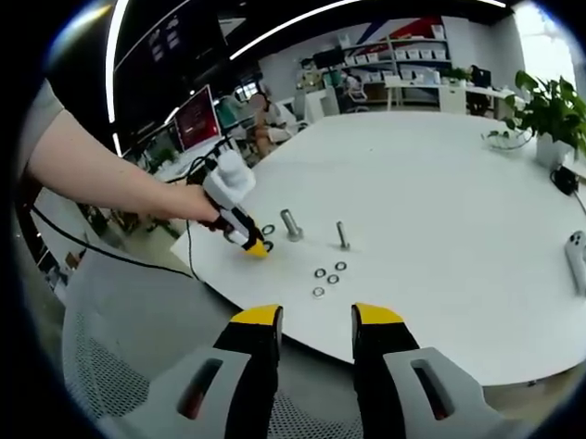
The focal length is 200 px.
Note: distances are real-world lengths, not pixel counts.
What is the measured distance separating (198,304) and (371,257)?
0.355m

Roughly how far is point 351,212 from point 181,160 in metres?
0.835

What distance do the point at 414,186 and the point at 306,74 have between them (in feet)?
15.966

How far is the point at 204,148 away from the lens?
734 mm

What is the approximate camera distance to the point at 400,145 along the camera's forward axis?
0.556 meters

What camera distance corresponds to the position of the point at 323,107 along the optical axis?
3533 mm

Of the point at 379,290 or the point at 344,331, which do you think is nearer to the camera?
the point at 344,331

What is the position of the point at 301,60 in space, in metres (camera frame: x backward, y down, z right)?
(-3.925, -4.208, 0.133)

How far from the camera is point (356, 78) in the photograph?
4103mm

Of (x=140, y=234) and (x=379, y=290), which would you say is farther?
(x=140, y=234)

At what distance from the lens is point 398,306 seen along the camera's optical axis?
0.722 feet

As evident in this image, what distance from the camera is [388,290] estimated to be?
0.798 ft

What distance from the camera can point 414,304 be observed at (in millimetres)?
210

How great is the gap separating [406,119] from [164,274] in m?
1.186

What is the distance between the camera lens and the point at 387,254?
0.290 m

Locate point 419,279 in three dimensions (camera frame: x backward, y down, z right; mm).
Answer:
(-233, 88, 183)

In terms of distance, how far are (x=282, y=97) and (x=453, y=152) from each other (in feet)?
17.372

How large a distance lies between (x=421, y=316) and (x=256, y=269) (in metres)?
0.297

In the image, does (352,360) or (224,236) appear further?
(224,236)

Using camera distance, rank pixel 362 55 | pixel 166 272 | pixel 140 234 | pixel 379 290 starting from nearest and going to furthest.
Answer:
pixel 379 290, pixel 166 272, pixel 140 234, pixel 362 55

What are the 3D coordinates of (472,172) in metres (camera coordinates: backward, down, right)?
(-0.338, -0.124, 0.462)

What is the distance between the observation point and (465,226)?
0.253 m

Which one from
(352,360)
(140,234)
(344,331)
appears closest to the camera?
(352,360)
